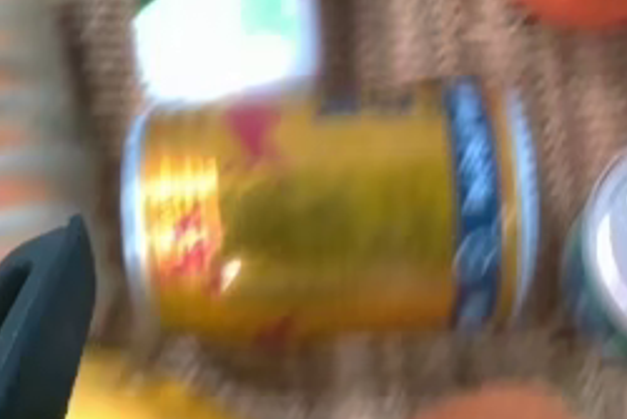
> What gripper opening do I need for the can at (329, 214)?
around 5.5 cm
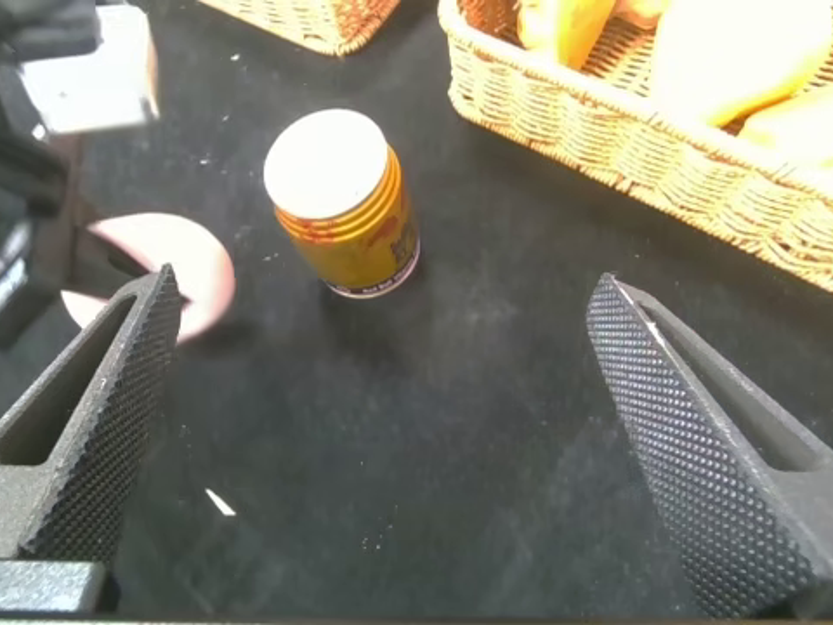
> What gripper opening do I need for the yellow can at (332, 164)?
around 5.9 cm
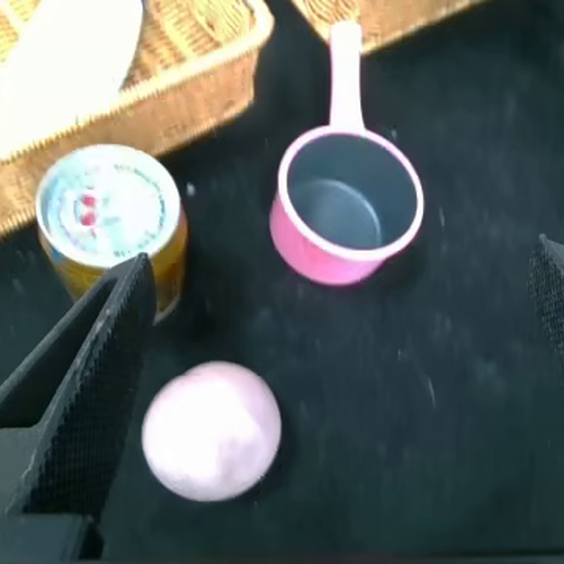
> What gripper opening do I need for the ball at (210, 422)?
around 6.6 cm
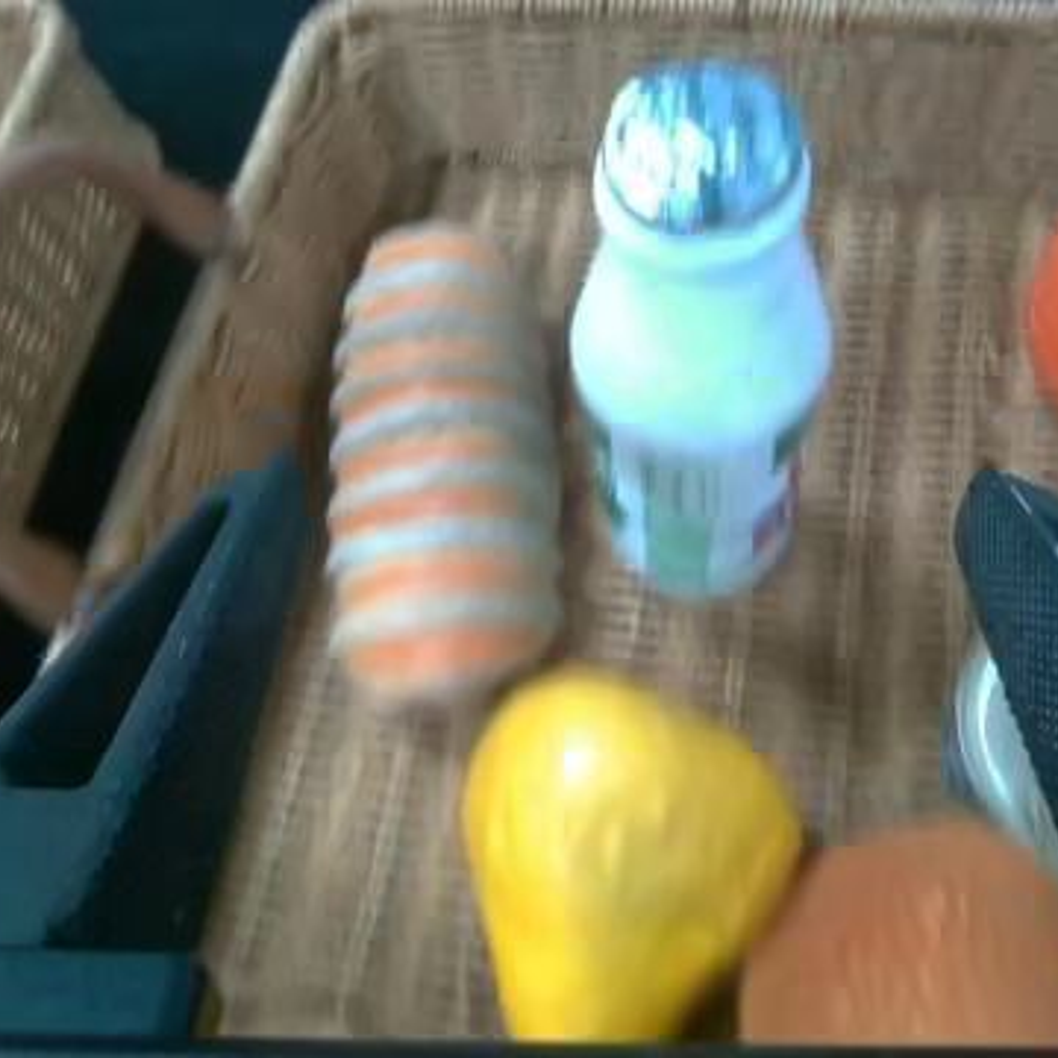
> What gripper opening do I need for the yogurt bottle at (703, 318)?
around 4.8 cm
